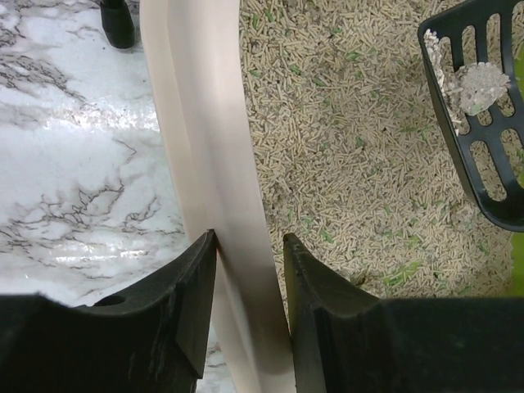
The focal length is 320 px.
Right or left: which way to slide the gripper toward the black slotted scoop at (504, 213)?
right
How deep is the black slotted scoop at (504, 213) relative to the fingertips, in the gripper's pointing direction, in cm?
around 1.6 centimeters
